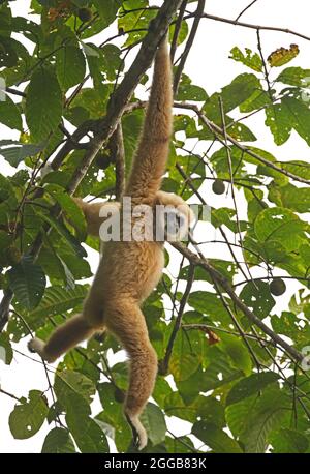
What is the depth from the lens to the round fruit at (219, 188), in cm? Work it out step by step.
Edge pixels: (218, 178), (218, 195)
Actual span parallel to the image plane ≈ 9.6 cm
Apparent span = 195 - 178 = 17 px
Focal length ≈ 1490 px
Depth = focal length · actual span / apparent span = 1490 · 9.6 / 17 = 841.4 cm
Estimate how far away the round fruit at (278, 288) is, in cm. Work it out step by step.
Edge pixels: (277, 277), (277, 296)
Actual span parallel to the image plane ≈ 9.5 cm
Apparent span = 296 - 277 = 19 px
Depth = focal length · actual span / apparent span = 1490 · 9.5 / 19 = 745.0 cm
